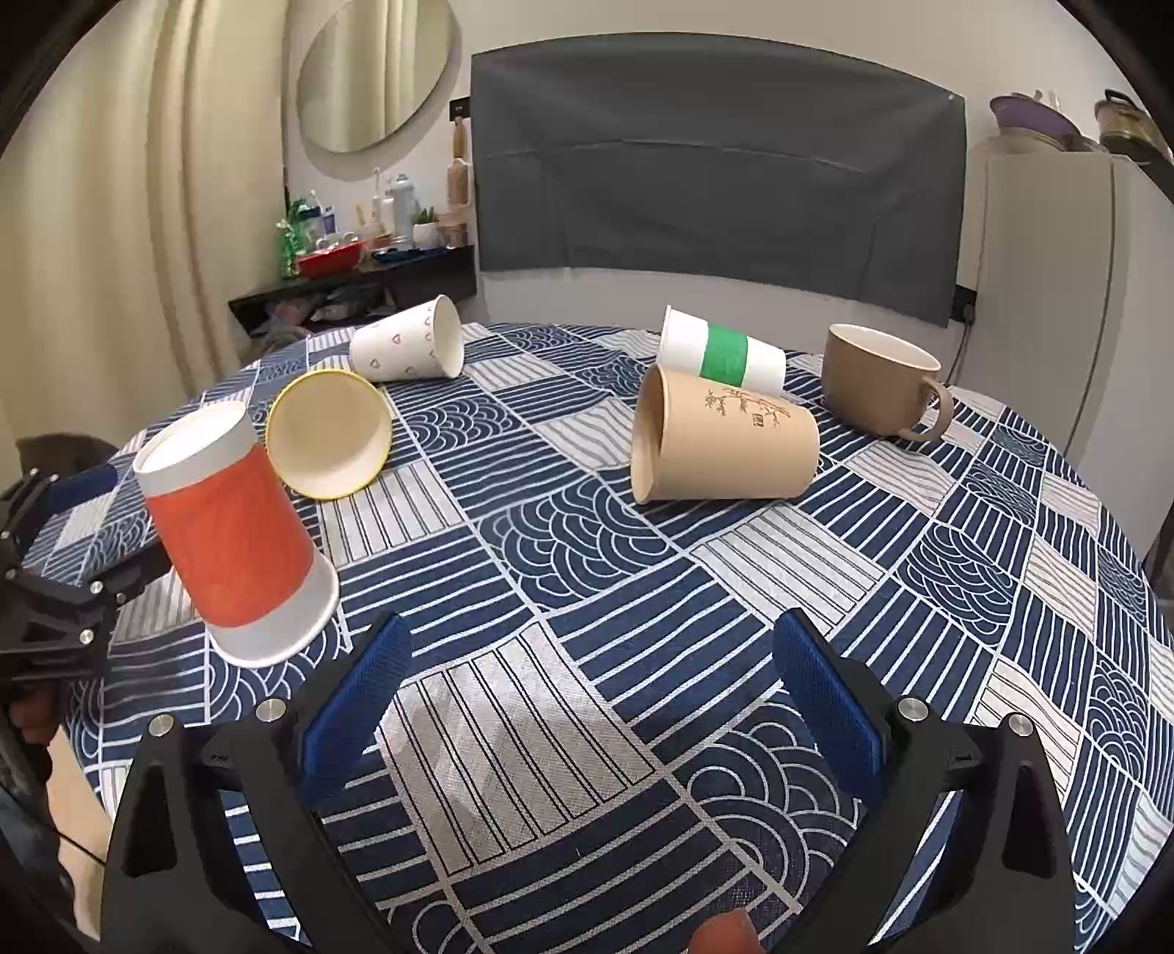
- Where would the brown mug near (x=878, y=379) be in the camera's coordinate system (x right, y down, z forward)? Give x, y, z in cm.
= 20.9, -7.9, 26.6
